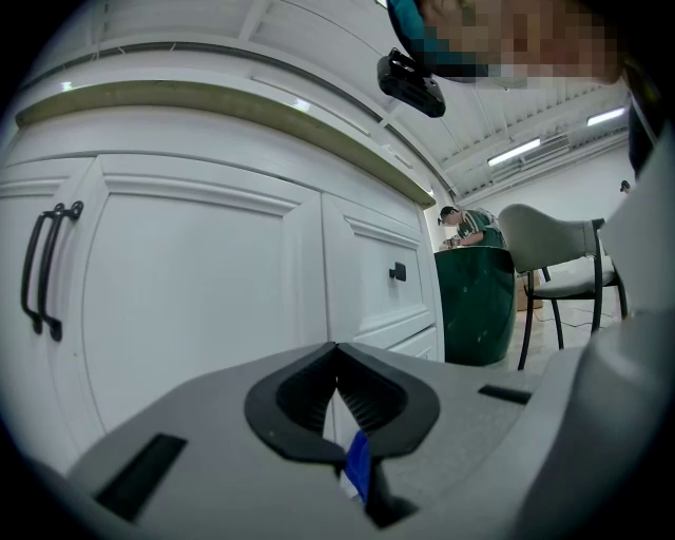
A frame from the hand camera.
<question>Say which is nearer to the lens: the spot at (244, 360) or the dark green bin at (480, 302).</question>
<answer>The spot at (244, 360).</answer>
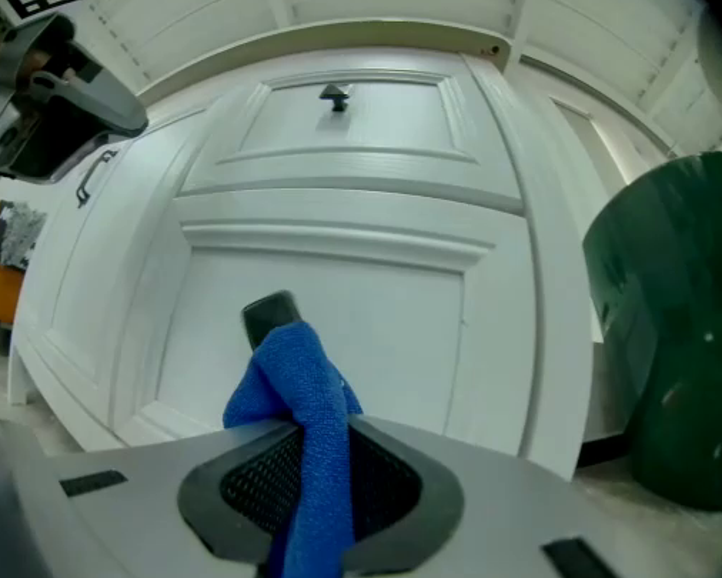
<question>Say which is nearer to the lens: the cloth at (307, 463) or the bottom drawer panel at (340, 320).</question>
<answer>The cloth.</answer>
